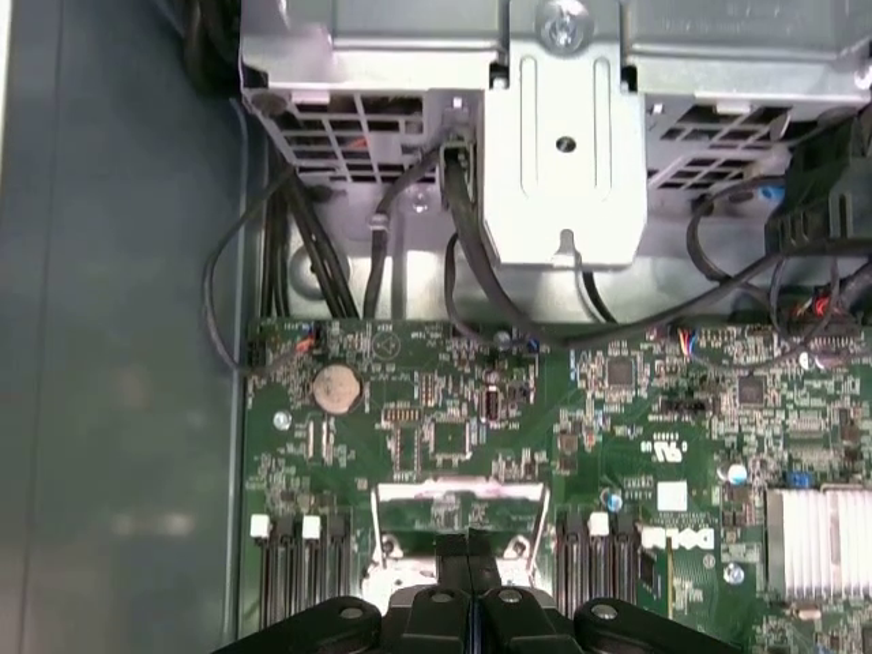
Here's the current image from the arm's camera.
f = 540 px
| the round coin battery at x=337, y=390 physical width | 2.0 centimetres |
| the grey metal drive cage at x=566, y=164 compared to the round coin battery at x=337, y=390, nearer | the grey metal drive cage |
